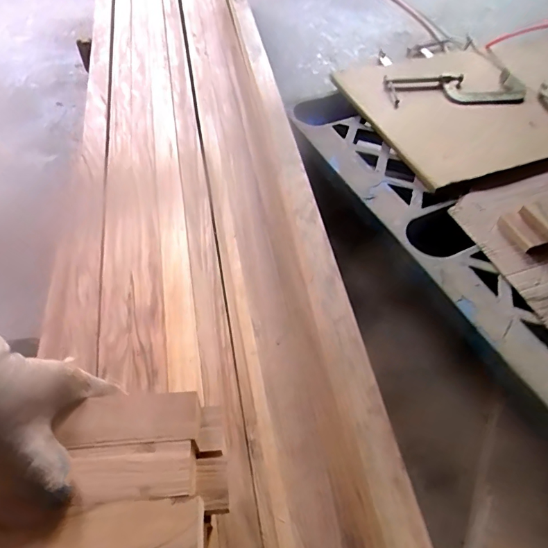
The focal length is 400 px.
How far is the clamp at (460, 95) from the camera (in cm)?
102.4
